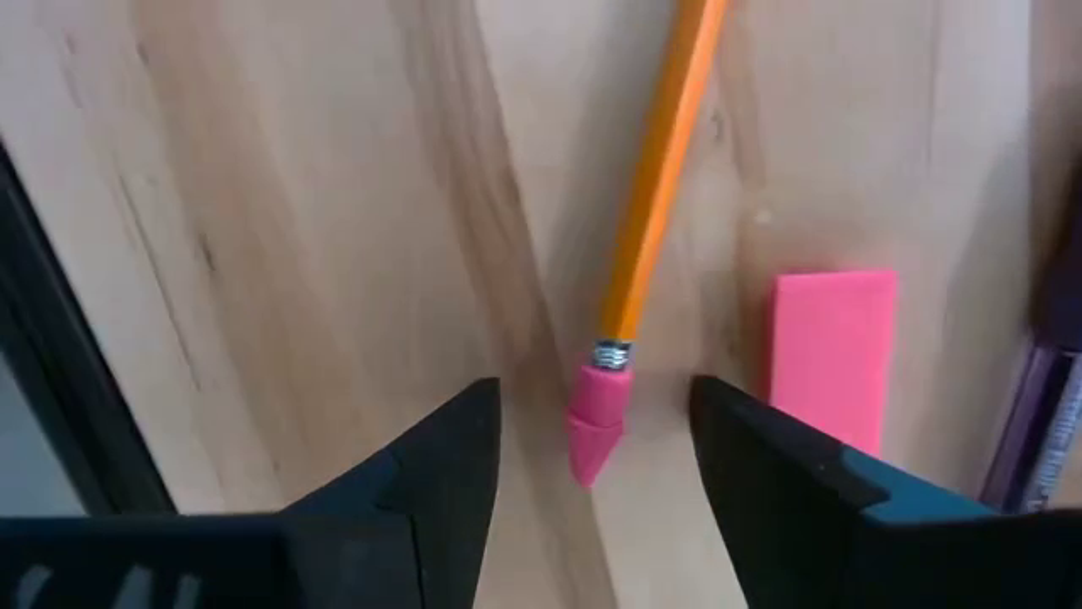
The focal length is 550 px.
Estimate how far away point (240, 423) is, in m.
0.117
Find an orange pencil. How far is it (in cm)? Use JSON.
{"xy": [656, 178], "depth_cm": 9.3}
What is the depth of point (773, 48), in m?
0.091
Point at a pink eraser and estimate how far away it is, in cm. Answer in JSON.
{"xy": [832, 352], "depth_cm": 9.9}
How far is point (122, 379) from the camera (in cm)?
11.6
